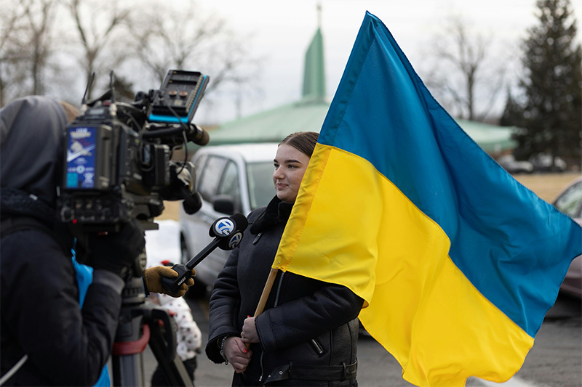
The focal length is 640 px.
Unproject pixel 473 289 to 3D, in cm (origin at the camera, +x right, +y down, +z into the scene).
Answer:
(91, 48, 319)

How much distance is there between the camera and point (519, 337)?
3.22 m

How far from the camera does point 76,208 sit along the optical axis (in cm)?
191

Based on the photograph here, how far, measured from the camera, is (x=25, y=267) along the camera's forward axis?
187 centimetres

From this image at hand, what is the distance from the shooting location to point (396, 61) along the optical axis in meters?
3.23

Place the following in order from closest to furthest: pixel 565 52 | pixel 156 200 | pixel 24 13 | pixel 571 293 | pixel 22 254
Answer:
pixel 22 254 → pixel 156 200 → pixel 571 293 → pixel 24 13 → pixel 565 52

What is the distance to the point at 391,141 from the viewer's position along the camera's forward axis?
10.4 feet

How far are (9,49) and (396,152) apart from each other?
75.7 ft

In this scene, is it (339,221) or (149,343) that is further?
(339,221)

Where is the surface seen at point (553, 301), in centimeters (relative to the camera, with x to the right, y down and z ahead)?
(138, 57, 335)

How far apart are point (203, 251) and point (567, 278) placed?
6681mm

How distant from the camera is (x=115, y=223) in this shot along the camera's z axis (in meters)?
1.98

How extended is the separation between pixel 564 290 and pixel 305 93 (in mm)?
25492

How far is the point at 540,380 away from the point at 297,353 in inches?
146

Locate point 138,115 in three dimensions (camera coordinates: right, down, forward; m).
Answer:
(-0.53, -0.27, 2.22)

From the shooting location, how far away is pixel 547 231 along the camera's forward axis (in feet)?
11.0

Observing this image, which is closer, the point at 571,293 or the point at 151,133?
the point at 151,133

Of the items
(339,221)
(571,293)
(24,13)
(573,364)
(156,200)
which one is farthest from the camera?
(24,13)

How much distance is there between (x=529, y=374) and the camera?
5.79 metres

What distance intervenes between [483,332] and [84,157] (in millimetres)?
2135

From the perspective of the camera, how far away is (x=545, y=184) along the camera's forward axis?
22.8m

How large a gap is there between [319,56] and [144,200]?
2943cm

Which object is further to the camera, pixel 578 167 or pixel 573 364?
pixel 578 167
